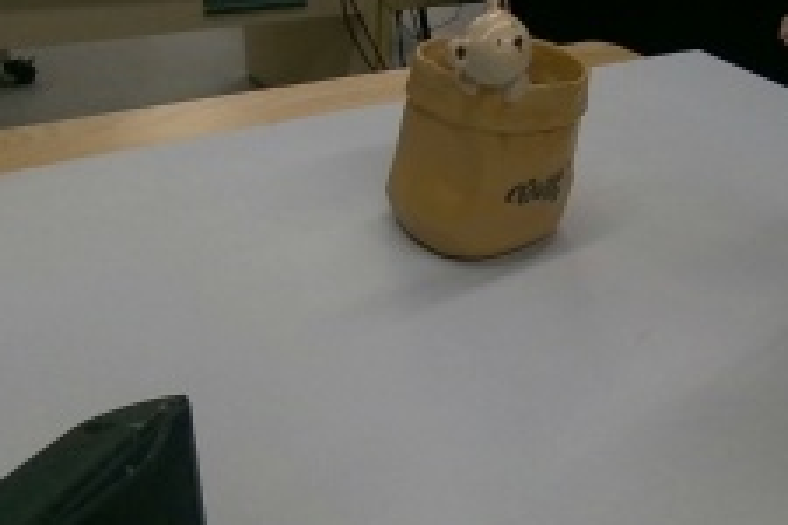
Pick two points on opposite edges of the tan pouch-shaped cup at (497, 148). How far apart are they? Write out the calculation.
Real size: about 7.6 cm
Endpoints: (400, 131), (572, 162)
Apparent size = sqrt((572 - 400)^2 + (162 - 131)^2) = 175 px
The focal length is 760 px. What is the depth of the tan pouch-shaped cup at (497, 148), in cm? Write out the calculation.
Distance from the camera = focal length * real size / apparent size = 760 * 7.6 / 175 = 33.0 cm
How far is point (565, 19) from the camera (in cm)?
145.6
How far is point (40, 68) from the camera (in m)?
1.912
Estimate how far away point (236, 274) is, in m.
0.309
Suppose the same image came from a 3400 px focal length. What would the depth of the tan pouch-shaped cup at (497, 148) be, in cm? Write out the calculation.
Distance from the camera = focal length * real size / apparent size = 3400 * 7.6 / 175 = 147.7 cm
